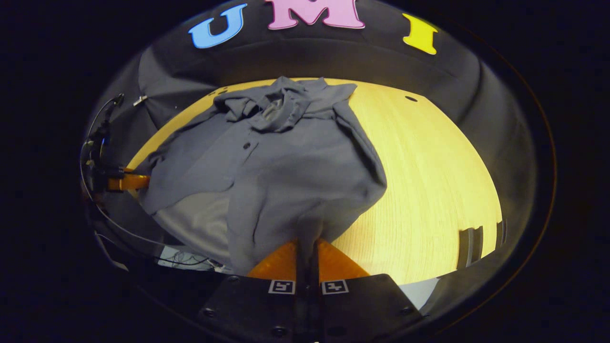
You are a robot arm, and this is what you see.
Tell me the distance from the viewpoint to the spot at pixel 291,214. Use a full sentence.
The distance from the camera to the spot at pixel 291,214 is 15.8 cm.
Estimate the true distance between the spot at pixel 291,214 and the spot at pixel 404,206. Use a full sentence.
The 3D distance between the spot at pixel 291,214 and the spot at pixel 404,206 comes to 13.9 cm.
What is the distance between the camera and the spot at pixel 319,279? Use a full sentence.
The camera's distance to the spot at pixel 319,279 comes out to 7.0 cm.
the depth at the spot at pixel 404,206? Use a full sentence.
The picture puts the spot at pixel 404,206 at a depth of 15.9 cm.
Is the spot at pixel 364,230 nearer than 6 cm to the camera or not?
no
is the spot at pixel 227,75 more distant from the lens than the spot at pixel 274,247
yes
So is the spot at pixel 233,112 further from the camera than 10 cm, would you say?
yes
